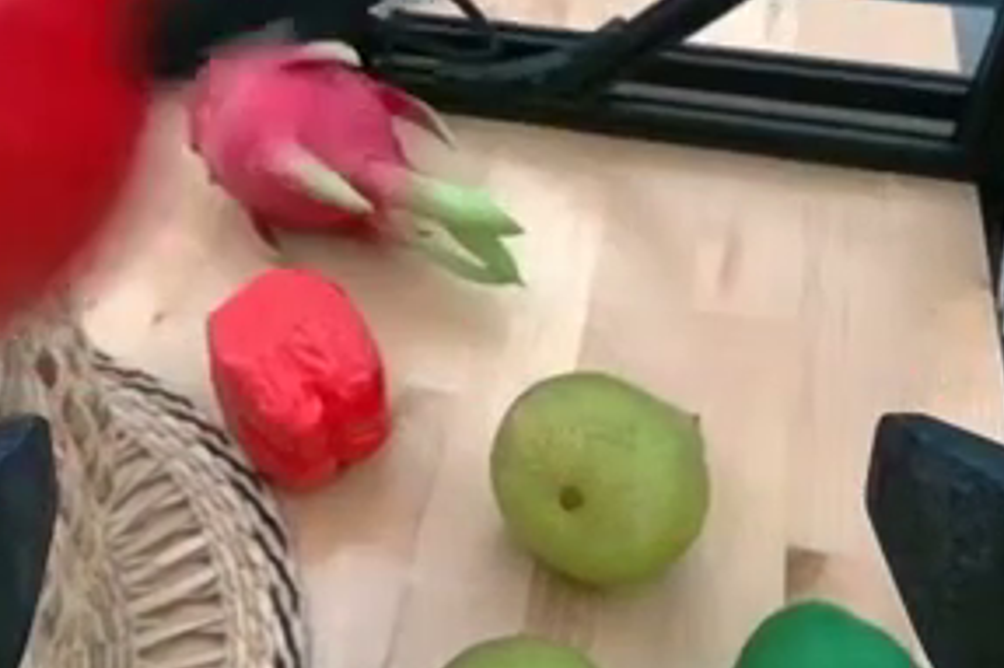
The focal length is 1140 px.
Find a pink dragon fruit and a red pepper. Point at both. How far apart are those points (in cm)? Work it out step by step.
Pink dragon fruit: pixel (299, 134), depth ≈ 53.3 cm
Red pepper: pixel (299, 379), depth ≈ 44.4 cm
Difference in the image plane ≈ 10.7 cm
Depth difference = 53.3 - 44.4 = 8.9 cm
Straight-line distance = sqrt(difference in the image plane^2 + depth difference^2) = sqrt(10.7^2 + 8.9^2) = 13.9 cm
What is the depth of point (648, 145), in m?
0.627
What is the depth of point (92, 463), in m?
0.356
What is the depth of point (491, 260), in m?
0.530
